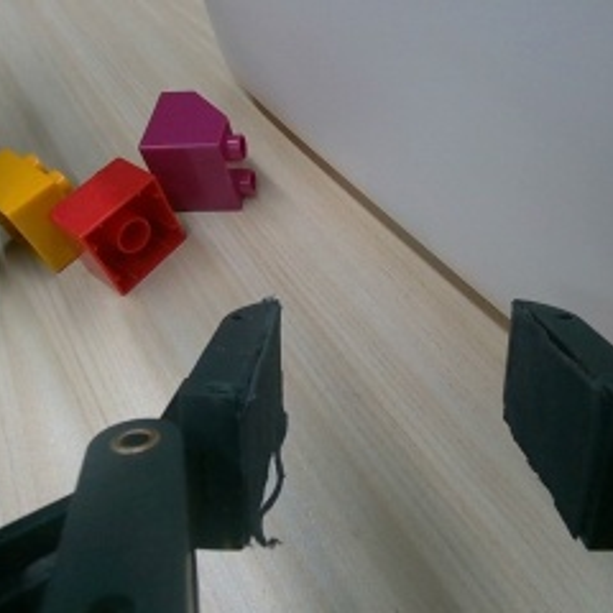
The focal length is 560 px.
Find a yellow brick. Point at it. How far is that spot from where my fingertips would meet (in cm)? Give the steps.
Where the fingertips would meet: pixel (390, 338), depth ≈ 11.2 cm
Yellow brick: pixel (19, 187), depth ≈ 18.3 cm
Forward = object depth - fingertip depth = 18.3 - 11.2 = 7.1 cm
Right of the fingertips ≈ -11.7 cm
Down from the fingertips ≈ -4.6 cm
Distance = √(forward² + right² + down²) = √(7.1² + (-11.7)² + (-4.6)²) = 14.4 cm
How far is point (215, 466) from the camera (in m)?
0.07
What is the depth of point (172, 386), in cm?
17.2
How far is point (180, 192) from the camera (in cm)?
20.4
